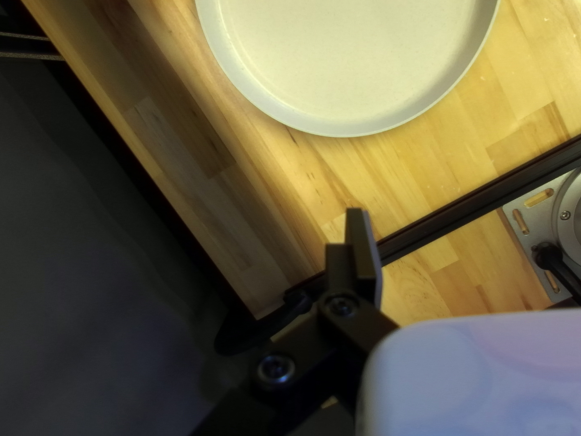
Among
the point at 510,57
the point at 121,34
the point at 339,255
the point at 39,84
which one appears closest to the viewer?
the point at 339,255

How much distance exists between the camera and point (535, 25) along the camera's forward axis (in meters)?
0.36

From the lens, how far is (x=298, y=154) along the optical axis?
1.370ft

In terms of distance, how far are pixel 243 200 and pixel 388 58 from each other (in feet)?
0.63

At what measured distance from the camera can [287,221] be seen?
1.445 ft

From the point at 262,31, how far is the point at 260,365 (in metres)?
0.35

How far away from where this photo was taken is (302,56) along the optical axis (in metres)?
0.39

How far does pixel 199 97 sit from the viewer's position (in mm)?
411

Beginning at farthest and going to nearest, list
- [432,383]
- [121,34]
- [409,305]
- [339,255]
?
[409,305] > [121,34] > [339,255] > [432,383]

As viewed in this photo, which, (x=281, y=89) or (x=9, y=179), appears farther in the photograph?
(x=9, y=179)

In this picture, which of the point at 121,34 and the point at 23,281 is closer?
the point at 23,281

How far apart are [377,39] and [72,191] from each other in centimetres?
34.7

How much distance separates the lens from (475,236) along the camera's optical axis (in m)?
0.42

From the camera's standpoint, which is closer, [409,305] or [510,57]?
[510,57]

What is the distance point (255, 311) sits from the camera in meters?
0.48

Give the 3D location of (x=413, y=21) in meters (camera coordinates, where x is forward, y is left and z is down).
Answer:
(0.366, -0.105, -0.168)

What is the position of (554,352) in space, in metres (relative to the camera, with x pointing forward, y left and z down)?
(0.069, -0.044, 0.022)

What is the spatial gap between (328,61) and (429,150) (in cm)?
12.5

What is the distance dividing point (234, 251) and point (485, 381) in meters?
0.40

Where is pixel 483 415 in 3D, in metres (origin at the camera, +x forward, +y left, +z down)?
(0.061, -0.028, 0.029)

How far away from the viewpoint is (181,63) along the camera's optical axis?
404 millimetres

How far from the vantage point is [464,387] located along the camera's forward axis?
65 millimetres

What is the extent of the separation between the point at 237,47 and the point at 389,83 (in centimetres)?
13.9
